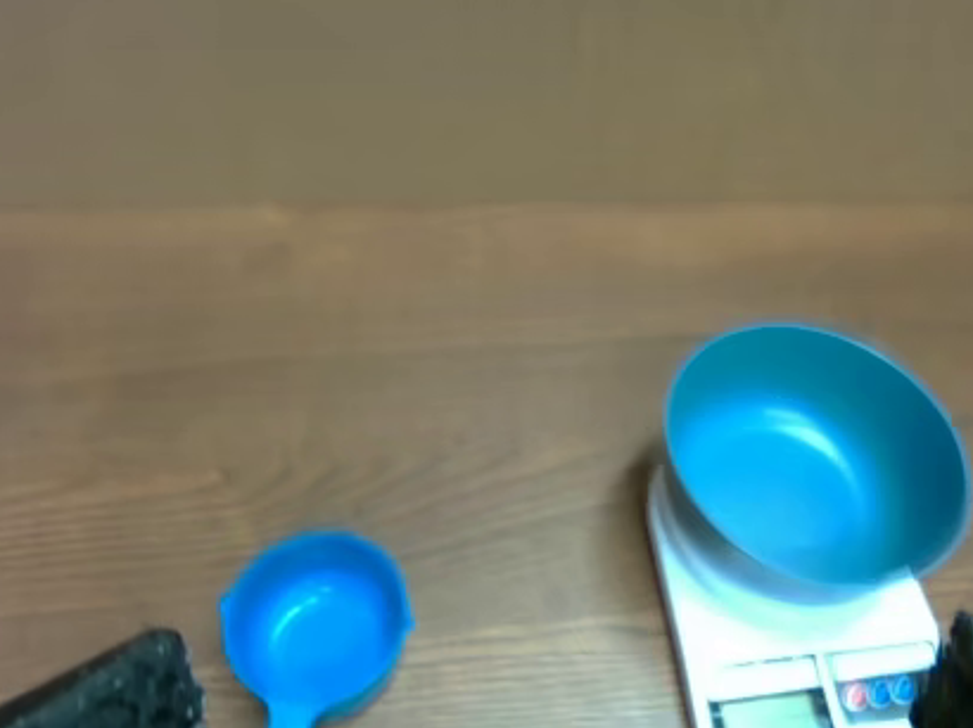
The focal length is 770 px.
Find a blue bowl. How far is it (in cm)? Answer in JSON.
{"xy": [817, 456], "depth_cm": 48.7}
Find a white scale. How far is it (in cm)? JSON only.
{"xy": [800, 662], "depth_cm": 42.4}
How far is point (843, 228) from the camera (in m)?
0.69
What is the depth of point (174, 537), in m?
0.44
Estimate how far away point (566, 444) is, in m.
0.51
